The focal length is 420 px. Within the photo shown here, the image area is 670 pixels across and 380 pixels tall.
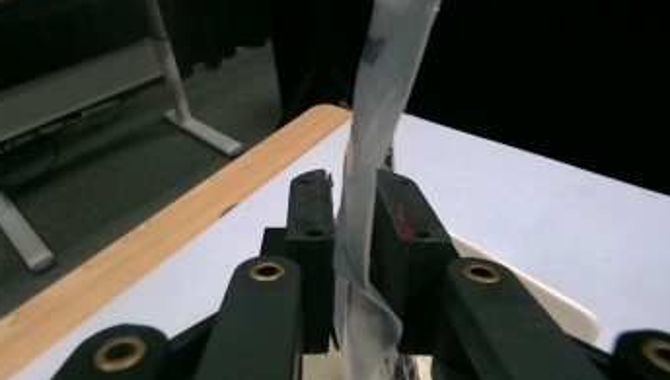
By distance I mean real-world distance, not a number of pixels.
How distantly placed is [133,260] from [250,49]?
232.0 cm

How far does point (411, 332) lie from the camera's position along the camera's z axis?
8.3cm

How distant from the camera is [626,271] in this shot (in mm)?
372

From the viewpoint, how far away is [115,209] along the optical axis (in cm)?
143.6

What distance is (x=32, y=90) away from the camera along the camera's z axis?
135.7 centimetres

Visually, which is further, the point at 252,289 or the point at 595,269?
the point at 595,269

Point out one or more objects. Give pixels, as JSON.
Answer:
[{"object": "bag", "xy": [392, 61]}]

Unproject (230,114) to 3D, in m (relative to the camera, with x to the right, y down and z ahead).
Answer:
(-0.482, -0.351, 1.924)

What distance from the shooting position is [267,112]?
1928 millimetres

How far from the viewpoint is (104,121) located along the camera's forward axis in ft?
6.213

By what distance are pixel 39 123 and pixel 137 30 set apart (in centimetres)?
59.7

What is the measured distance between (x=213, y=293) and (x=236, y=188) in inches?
6.14

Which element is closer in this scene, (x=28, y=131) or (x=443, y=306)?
(x=443, y=306)

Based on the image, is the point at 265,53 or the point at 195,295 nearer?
the point at 195,295

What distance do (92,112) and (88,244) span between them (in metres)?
0.944

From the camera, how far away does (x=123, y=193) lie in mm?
1496

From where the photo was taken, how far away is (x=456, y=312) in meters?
0.069

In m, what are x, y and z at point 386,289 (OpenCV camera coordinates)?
(0.011, 0.021, 0.089)
